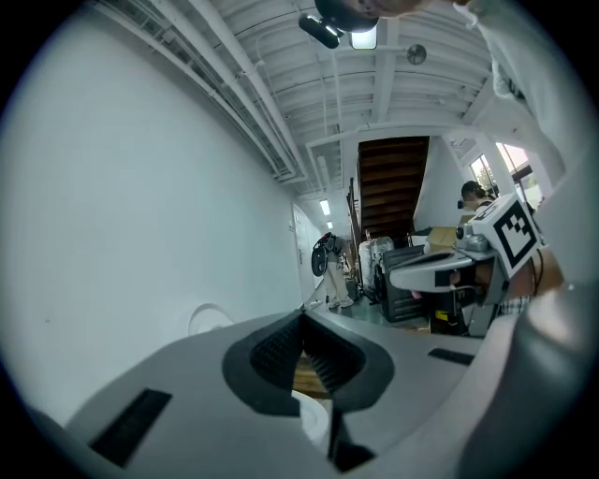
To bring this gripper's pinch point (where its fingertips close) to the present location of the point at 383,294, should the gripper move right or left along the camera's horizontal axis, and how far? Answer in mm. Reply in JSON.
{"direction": "right", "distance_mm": 1003}

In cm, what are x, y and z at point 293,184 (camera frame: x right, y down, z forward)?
(-10.6, -112.7, 275.1)

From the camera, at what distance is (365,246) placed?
7.818ft

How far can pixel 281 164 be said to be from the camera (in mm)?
1911

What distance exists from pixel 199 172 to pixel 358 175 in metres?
2.23

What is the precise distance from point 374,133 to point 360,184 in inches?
36.06

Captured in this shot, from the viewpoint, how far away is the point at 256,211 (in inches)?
58.38

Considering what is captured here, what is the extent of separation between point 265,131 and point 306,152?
85.2 cm

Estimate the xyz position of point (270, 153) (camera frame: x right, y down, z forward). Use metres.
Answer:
(-0.373, -1.129, 1.657)

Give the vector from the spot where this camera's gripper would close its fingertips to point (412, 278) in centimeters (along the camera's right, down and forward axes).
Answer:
(13.0, -0.7, 3.1)

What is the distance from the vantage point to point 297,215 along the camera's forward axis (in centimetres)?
301.0

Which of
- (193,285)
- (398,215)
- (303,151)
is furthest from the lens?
(398,215)

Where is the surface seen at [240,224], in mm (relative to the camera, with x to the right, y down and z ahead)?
(-507, -131, 1165)

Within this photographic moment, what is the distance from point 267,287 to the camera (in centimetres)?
141.7

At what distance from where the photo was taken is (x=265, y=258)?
1.50 m

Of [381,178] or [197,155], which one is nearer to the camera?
[197,155]

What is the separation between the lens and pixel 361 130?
1373 millimetres

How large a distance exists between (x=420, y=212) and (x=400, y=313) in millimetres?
2424

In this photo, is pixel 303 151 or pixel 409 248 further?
pixel 303 151

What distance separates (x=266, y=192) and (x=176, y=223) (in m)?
1.30

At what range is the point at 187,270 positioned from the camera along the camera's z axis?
637mm

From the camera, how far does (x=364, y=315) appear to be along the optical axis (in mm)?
1684

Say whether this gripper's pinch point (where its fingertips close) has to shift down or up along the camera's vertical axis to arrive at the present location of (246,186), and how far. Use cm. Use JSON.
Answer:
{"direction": "up", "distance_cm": 60.4}

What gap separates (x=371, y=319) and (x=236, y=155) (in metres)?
2.43

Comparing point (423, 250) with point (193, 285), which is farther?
point (423, 250)

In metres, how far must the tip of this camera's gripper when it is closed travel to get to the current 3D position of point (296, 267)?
2.36

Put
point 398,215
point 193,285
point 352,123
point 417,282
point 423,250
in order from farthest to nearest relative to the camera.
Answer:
1. point 398,215
2. point 352,123
3. point 423,250
4. point 193,285
5. point 417,282
